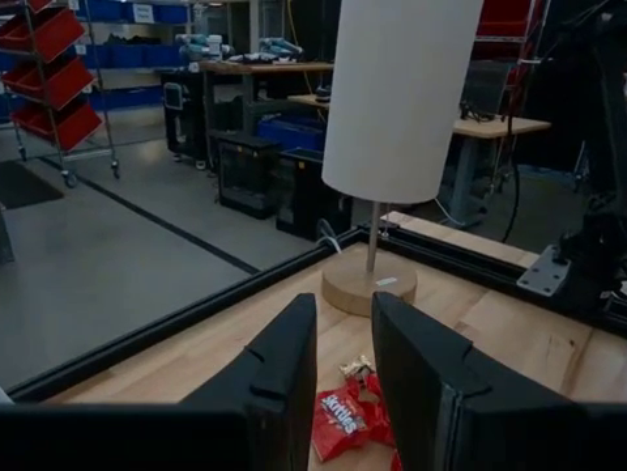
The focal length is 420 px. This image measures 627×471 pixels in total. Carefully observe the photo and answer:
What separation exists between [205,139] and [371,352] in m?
3.752

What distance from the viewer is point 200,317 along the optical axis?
55.4cm

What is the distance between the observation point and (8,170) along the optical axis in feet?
12.691

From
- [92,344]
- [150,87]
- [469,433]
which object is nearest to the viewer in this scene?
[469,433]

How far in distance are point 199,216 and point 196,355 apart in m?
2.689

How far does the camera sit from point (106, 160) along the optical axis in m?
4.337

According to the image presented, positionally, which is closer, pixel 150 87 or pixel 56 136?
pixel 56 136

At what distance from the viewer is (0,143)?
13.899 feet

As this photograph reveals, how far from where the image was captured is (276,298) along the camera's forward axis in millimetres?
613

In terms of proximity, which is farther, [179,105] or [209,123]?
[179,105]

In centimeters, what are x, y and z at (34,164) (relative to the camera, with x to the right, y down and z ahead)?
(-277.2, -70.7, 408.2)

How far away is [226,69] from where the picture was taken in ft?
11.052

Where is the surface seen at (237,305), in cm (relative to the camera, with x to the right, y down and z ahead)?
(-10.8, 9.9, 59.4)

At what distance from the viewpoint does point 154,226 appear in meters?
2.895

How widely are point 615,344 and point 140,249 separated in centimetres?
250.2

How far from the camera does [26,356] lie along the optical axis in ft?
5.502

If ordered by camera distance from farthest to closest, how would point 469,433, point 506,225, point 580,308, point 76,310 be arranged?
point 506,225 → point 76,310 → point 580,308 → point 469,433

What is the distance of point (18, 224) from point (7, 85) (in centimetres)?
115.3

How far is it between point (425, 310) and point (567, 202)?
11.809 ft

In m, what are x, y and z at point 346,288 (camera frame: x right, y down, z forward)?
(0.046, 0.073, 0.589)

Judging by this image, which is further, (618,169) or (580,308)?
(580,308)

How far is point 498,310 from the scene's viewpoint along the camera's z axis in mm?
611

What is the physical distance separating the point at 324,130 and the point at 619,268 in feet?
9.346
